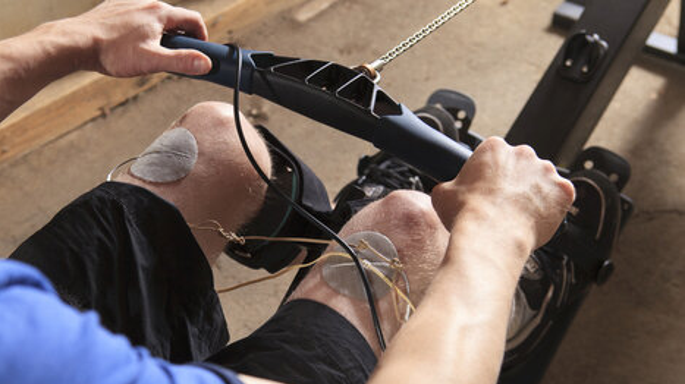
Distance of the point at (201, 139) from the lens? [m] Reply in plain English. -> About 1.58 metres.
How far from the camera would you say the black shorts at (182, 298) is? [m] Reply in plain English. -> The camera is 1.47 metres from the black shorts at (182, 298).
camera to the point at (304, 374) distance pls
[m] Reply in plain English. -> Around 1.33 metres.
Checking: how far is the black plastic grip at (333, 103) from my camera right now? [m] Reply in plain English. -> About 1.49 metres from the camera.
Give me the range from the camera to the point at (187, 290). [m] Reply in plain English. -> 1.47 metres, roughly.
How far is the point at (401, 139) from me, looking through this camera? [m] Reply in plain English. -> Its depth is about 1.48 metres.
